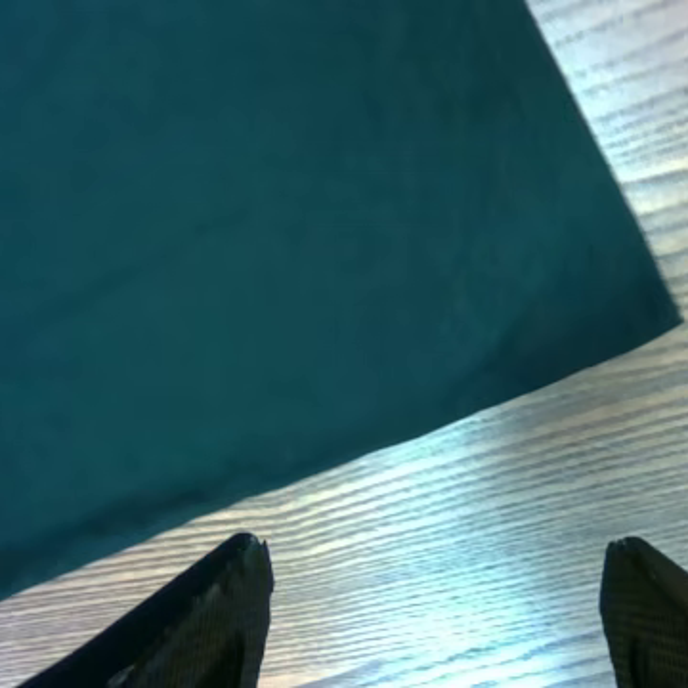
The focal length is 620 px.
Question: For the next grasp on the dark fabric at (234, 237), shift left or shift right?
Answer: left

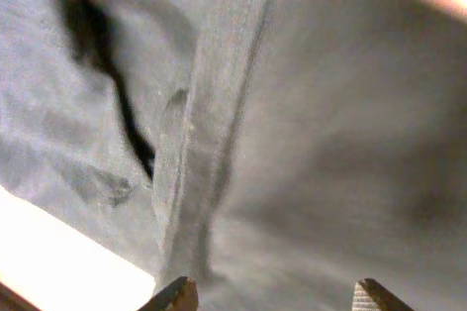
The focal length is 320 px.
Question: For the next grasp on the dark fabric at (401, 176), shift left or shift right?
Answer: right

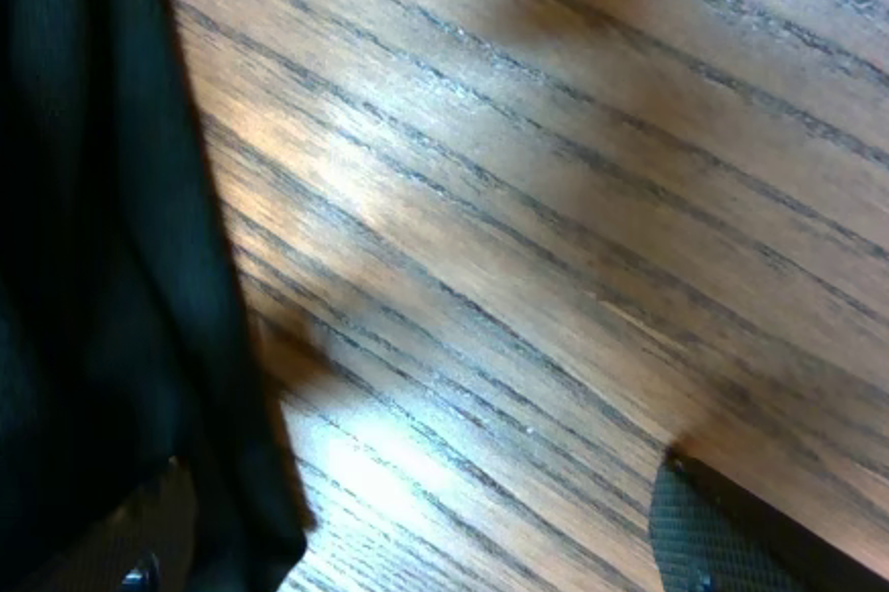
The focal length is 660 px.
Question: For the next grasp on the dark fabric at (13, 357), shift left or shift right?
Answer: left

